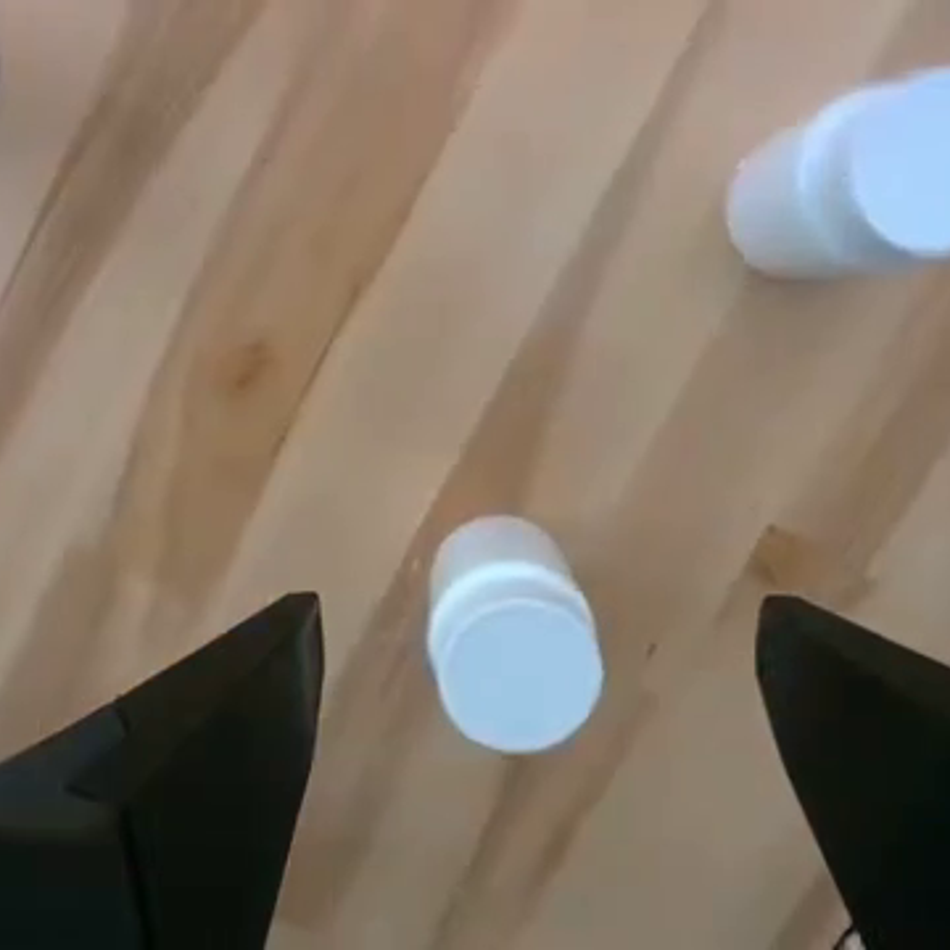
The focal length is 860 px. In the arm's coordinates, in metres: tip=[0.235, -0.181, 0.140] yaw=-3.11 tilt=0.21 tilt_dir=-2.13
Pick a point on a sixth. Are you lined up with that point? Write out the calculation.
Sixth: pixel (515, 637)
Going straight down, the gripper lands at: (438, 449)
Offset right in the picture: about 0.011 m
Offset up in the picture: about -0.032 m
Picture right, in the arm's axes = (cos(yaw), sin(yaw)) = (cos(-3.11), sin(-3.11)) = (-1.000, -0.032)
Picture up, in the arm's axes = (-sin(yaw), cos(yaw)) = (0.032, -1.000)
Move = offset right * picture right + offset up * picture up = 0.011 * (-1.000, -0.032) + (-0.032) * (0.032, -1.000) = (-0.012, 0.032) m
Target = tip + move = (0.235, -0.181) + (-0.012, 0.032) = (0.223, -0.149) m
Length of the move = sqrt((-0.012)^2 + 0.032^2) = 0.034 m
Lined up (within 0.02 m)? 0.034 >= 0.02, so no
